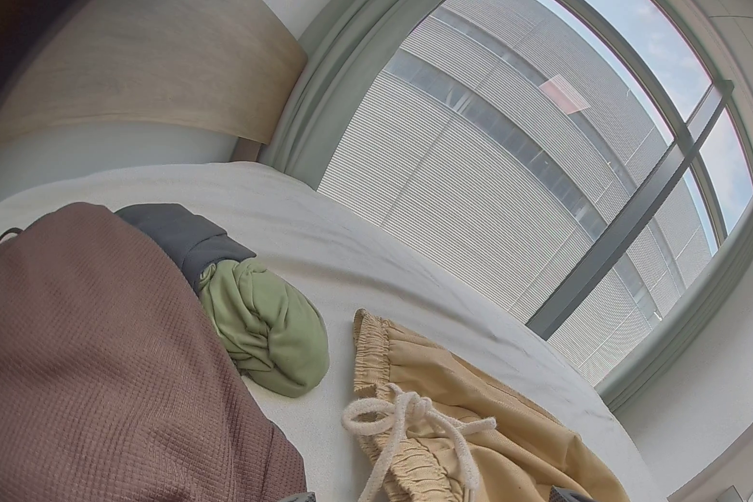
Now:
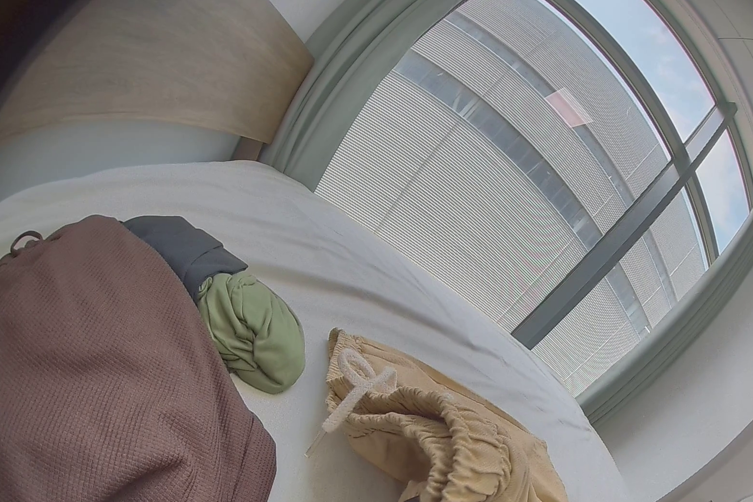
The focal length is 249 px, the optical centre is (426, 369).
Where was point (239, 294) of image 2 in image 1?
[248, 282]
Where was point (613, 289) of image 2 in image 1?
[620, 276]
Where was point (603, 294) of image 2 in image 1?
[610, 283]
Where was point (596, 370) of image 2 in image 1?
[612, 358]
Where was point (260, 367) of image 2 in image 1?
[277, 367]
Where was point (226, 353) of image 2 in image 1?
[236, 350]
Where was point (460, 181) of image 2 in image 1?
[465, 171]
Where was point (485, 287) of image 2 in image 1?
[497, 278]
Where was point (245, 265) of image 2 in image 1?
[253, 254]
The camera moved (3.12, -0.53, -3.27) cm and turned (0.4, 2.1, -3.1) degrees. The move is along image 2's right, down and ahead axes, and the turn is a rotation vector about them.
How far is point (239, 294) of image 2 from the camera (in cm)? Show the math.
Match in image 1: (248, 282)
Lens distortion: too large to triangulate
Depth: about 18.6 cm
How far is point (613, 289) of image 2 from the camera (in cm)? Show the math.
Match in image 1: (620, 276)
Lens distortion: too large to triangulate
Depth: about 124.7 cm
